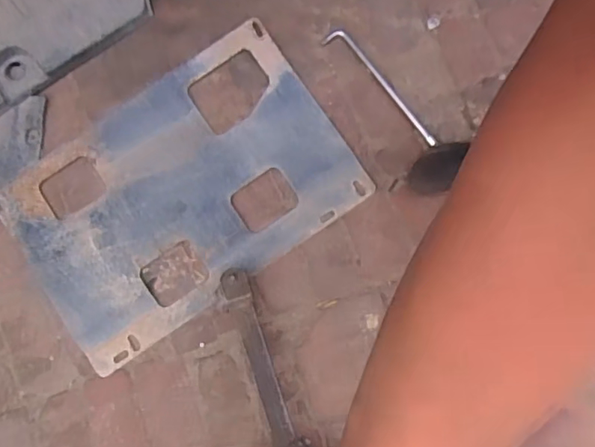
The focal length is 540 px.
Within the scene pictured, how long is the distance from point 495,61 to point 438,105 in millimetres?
161

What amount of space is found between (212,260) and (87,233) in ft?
0.914

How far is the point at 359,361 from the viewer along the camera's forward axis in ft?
3.929

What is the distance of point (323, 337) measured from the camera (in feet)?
3.966

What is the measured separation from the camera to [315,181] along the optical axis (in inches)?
47.96

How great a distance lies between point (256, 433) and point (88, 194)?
64.3cm

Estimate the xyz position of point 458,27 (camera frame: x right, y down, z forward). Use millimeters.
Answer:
(365, -444, 1242)

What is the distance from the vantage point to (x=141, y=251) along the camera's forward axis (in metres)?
1.182

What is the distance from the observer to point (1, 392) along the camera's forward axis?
1133 mm

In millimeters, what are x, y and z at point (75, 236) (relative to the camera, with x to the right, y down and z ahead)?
(-486, 30, 1172)

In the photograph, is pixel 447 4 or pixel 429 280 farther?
pixel 447 4

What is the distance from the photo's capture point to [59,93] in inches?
46.80

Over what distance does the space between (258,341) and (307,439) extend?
9.14 inches

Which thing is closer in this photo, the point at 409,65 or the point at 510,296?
the point at 510,296

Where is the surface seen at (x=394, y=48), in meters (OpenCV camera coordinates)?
(0.220, -0.396, 1.234)

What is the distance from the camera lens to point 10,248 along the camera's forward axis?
1.162m

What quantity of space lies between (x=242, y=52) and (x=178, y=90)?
165 mm

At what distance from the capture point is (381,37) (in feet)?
4.031

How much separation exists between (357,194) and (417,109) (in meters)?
0.235

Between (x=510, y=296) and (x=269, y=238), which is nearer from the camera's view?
(x=510, y=296)

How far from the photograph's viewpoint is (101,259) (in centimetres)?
116.9
